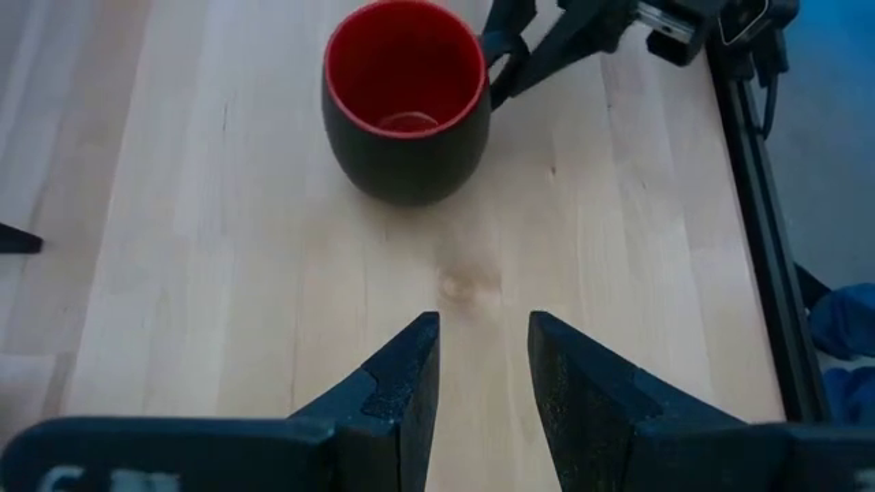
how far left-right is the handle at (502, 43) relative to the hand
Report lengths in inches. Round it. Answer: About 1 inch to the right, I think.
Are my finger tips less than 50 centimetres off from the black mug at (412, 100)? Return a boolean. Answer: True
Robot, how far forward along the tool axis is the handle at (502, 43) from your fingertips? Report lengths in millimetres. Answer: 209 millimetres along the approach axis.
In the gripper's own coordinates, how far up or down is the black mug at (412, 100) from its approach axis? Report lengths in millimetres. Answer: Go 49 millimetres up.
